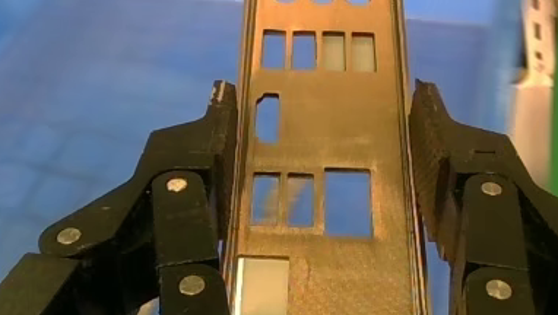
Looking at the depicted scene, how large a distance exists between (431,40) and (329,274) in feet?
0.91

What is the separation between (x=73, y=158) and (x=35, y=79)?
85 mm

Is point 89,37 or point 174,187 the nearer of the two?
point 174,187

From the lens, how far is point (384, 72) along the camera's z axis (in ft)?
0.56

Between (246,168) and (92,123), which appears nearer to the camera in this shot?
(246,168)

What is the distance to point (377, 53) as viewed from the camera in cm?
17.4

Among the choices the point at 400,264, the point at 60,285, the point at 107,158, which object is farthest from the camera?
the point at 107,158

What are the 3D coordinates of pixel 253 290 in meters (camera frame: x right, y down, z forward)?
(-0.005, 0.029, 0.141)

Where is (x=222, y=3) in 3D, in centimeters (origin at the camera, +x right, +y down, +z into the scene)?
(-3.9, -10.7, 43.4)

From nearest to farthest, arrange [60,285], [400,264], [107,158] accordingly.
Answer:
[60,285] < [400,264] < [107,158]

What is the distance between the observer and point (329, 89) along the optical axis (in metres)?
0.17

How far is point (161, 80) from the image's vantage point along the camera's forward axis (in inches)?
15.47

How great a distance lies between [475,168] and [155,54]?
31.8 centimetres

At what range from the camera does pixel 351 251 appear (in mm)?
145

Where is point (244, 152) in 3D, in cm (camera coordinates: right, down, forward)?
(-0.8, -0.2, 15.9)

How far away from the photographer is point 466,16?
0.38 m

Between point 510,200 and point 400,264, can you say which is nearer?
point 510,200

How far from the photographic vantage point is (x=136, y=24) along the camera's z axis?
1.435 feet

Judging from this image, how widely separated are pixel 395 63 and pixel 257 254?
0.216 ft

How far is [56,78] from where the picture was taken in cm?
41.6

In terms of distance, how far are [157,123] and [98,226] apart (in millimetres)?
263

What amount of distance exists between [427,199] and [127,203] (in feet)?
0.21

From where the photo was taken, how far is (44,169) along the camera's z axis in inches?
14.36
